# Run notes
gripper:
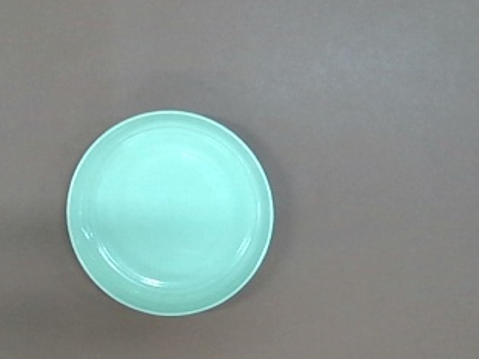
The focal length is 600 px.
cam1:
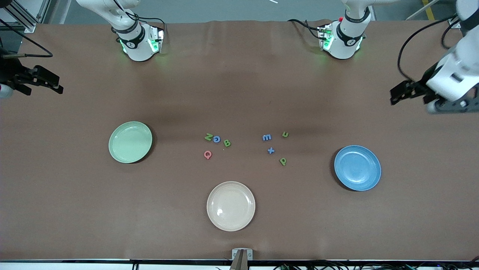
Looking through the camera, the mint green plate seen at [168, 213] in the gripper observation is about 23 inches away.
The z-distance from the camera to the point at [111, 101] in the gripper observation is 23 inches.
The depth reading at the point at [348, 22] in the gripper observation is 23 inches.
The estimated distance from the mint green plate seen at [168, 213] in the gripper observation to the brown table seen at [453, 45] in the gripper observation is 12 inches.
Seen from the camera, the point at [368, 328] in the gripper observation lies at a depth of 24 inches.
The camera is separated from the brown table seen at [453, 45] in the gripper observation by 23 inches.
